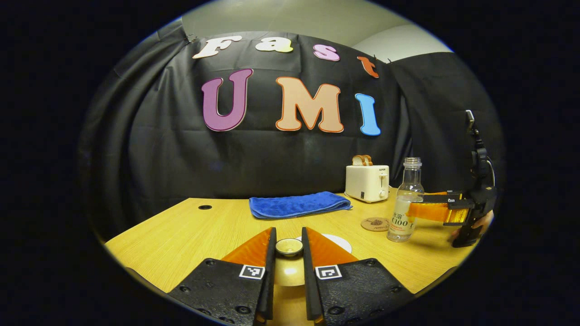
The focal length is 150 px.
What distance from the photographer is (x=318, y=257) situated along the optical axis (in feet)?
0.285

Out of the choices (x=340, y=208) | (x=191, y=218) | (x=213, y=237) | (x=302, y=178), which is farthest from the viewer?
(x=302, y=178)

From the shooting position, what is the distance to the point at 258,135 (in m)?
0.588

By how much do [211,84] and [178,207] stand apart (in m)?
0.632

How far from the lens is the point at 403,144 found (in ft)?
2.300

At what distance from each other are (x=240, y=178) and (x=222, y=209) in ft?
0.597

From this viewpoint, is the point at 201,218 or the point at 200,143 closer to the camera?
the point at 201,218

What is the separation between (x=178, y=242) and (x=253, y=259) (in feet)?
0.835

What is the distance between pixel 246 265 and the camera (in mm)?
68

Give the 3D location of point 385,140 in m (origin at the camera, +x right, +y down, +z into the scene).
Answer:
(0.558, -0.170, 0.686)

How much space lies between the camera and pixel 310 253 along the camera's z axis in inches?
3.70

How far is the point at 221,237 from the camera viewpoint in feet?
0.845

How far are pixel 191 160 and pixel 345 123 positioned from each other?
29.48 inches

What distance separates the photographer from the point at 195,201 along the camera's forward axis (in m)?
0.521

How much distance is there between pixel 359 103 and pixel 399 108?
389 millimetres

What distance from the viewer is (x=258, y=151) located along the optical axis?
0.593 m

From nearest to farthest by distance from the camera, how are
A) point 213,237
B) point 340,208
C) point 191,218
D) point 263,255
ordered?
1. point 263,255
2. point 213,237
3. point 191,218
4. point 340,208

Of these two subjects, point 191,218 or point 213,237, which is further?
point 191,218

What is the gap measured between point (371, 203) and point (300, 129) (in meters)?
0.458

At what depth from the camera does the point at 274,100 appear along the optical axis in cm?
58.2

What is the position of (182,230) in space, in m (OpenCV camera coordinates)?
(-0.258, 0.178, 0.252)

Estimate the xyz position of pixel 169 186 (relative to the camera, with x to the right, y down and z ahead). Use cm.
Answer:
(-56.6, 10.9, 51.2)

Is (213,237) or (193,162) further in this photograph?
(193,162)
